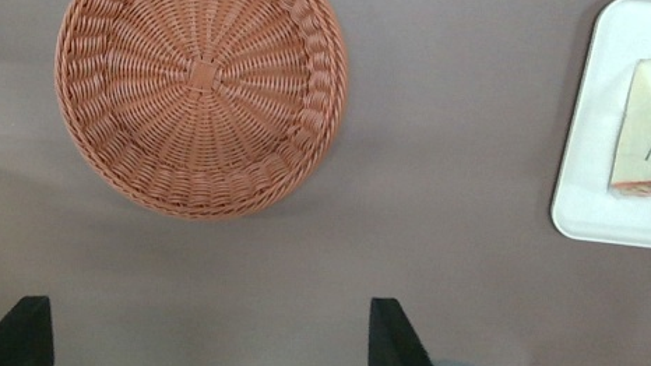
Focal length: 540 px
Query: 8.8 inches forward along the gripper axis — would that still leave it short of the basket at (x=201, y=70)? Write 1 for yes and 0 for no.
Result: 1
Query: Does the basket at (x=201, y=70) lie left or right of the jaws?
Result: Left.
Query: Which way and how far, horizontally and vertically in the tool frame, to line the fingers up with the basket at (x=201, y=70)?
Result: Left by 1.7 inches, then up by 1.9 inches.
